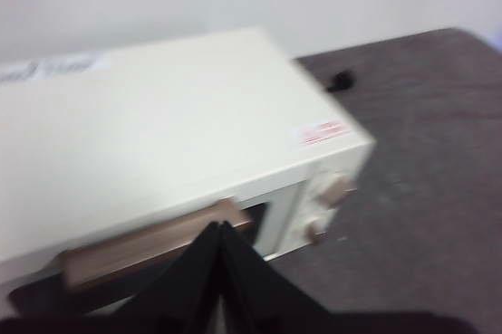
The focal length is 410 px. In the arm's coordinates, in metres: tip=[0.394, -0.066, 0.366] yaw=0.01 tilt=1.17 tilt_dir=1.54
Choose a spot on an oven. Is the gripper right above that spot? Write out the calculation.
Oven: pixel (130, 134)
Spot straight below the gripper: below the picture
Error right in the picture ≈ -0.064 m
Error up in the picture ≈ 0.193 m
Picture right, in the arm's axes = (cos(yaw), sin(yaw)) = (cos(0.01), sin(0.01)) = (1.000, 0.010)
Picture up, in the arm's axes = (-sin(yaw), cos(yaw)) = (-0.010, 1.000)
Move = error right * picture right + error up * picture up = -0.064 * (1.000, 0.010) + 0.193 * (-0.010, 1.000) = (-0.066, 0.192) m
New position = tip + move = (0.394, -0.066) + (-0.066, 0.192) = (0.328, 0.126) m
Distance to move = sqrt((-0.066)^2 + 0.192^2) = 0.203 m
Lined up (within 0.02 m)? 0.203 >= 0.02, so no
